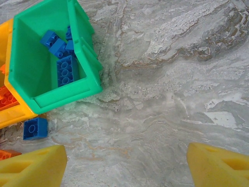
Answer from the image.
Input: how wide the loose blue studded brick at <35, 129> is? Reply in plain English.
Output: I'd put it at 3.9 centimeters.
